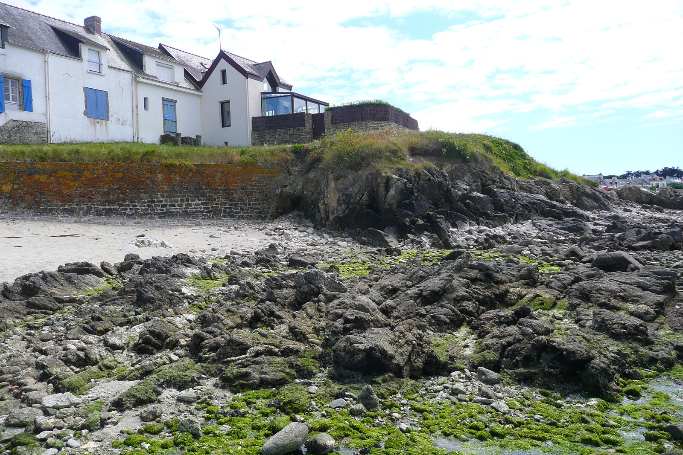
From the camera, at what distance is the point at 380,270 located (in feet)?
33.6

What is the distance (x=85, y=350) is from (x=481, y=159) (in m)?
17.5

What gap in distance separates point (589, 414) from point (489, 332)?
1.85 metres

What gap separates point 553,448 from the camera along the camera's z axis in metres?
3.83

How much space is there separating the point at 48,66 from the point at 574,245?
22027 mm

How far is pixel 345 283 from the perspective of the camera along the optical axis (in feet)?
30.1

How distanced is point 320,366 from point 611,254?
670 centimetres

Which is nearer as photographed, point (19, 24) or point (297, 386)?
point (297, 386)

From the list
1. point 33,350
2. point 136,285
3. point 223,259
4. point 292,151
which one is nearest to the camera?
point 33,350

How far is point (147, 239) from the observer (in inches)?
539

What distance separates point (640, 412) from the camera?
171 inches

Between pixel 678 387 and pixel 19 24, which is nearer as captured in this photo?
pixel 678 387

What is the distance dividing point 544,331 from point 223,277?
20.8 feet

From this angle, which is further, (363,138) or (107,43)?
(107,43)

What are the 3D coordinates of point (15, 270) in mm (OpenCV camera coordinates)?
(-6472, 856, 9617)

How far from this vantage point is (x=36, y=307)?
723 cm

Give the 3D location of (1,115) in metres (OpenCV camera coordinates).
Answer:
(-13.85, -4.56, 19.73)

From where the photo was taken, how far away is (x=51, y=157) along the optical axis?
56.4ft

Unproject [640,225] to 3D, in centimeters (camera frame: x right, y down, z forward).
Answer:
(1009, -6, 1631)

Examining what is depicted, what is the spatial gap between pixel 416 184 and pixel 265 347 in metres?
12.3

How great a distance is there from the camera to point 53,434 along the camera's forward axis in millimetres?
4008

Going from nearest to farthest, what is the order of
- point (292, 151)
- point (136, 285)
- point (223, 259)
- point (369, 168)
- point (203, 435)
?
point (203, 435) → point (136, 285) → point (223, 259) → point (369, 168) → point (292, 151)

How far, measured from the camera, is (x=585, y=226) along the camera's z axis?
1678 centimetres
